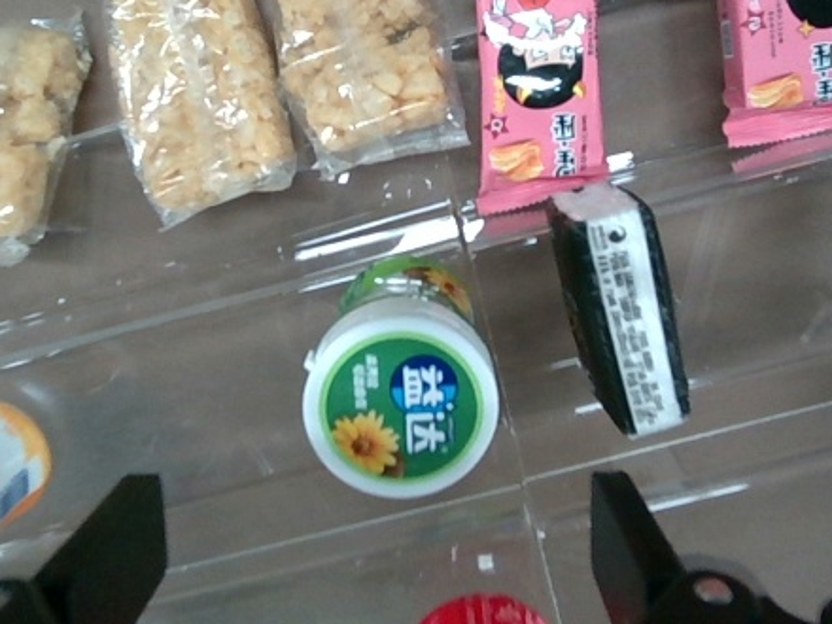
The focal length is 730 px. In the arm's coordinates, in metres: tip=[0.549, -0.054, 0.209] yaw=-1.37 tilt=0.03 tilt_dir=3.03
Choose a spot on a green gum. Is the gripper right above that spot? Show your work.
Green gum: pixel (398, 384)
Going straight down, the gripper lands at: (397, 395)
Error right in the picture ≈ 0.001 m
Error up in the picture ≈ 0.003 m
Picture right, in the arm's axes = (cos(yaw), sin(yaw)) = (cos(-1.37), sin(-1.37)) = (0.199, -0.980)
Picture up, in the arm's axes = (-sin(yaw), cos(yaw)) = (0.980, 0.199)
Move = error right * picture right + error up * picture up = 0.001 * (0.199, -0.980) + 0.003 * (0.980, 0.199) = (0.003, 0.000) m
New position = tip + move = (0.549, -0.054) + (0.003, 0.000) = (0.552, -0.054) m
Distance to move = sqrt(0.003^2 + 0.000^2) = 0.003 m
Lined up (within 0.02 m)? 0.003 < 0.02, so yes
